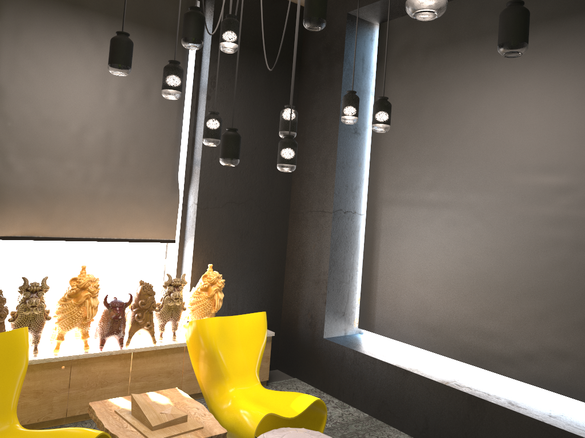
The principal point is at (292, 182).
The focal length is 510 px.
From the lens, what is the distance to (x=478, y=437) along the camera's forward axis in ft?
11.6

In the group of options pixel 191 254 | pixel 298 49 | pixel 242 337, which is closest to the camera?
pixel 242 337

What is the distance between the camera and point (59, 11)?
166 inches

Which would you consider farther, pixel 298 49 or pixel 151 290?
pixel 298 49

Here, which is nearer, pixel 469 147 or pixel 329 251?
pixel 469 147

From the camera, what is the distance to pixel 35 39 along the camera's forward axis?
4.10 m

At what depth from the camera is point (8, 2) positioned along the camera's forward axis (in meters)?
3.97

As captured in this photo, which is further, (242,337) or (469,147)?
(469,147)

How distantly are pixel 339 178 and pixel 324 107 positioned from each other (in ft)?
2.49

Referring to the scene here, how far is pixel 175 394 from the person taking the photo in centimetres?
368

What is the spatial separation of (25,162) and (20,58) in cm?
83

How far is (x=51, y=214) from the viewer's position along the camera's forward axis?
13.7 feet

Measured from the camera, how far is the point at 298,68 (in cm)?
551

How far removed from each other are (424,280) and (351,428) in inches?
54.4

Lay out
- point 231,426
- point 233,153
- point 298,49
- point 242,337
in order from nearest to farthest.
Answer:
point 233,153
point 231,426
point 242,337
point 298,49

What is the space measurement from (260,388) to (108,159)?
92.0 inches

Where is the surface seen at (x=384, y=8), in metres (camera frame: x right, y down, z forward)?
(0.88, -1.67, 4.83)

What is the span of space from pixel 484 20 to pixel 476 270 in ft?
6.87

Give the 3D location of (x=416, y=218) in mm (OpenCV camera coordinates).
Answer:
(1138, 334, 4648)

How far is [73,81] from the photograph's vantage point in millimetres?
4294

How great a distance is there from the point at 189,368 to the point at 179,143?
207 centimetres

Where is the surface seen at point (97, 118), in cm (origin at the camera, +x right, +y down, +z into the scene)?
(-170, -56, 442)

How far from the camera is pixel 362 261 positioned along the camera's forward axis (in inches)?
204
